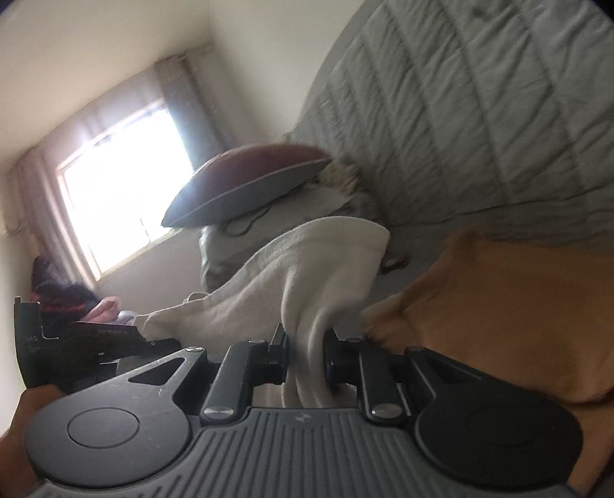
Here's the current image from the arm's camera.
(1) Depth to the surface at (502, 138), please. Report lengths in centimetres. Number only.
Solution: 31.0
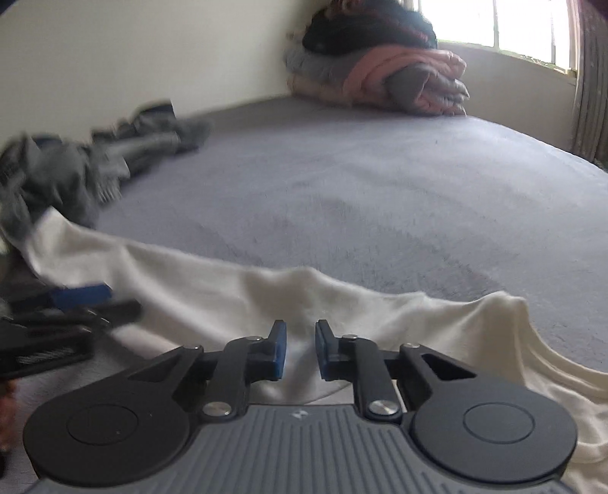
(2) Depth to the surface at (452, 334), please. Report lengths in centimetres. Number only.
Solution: 16.1
